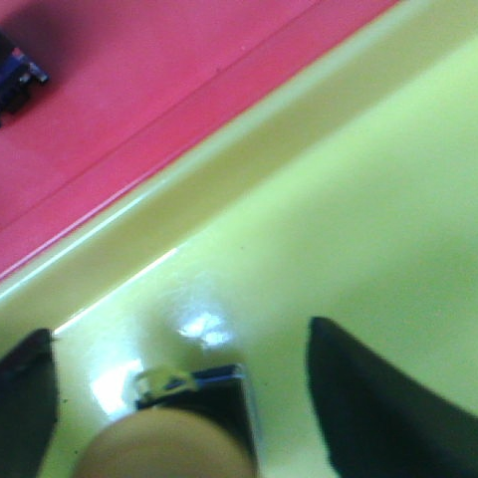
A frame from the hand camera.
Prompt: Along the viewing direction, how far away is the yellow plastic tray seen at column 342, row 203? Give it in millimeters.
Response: 165 mm

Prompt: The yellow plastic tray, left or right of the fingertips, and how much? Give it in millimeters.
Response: Right by 52 mm

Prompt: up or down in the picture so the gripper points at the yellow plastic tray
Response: Up

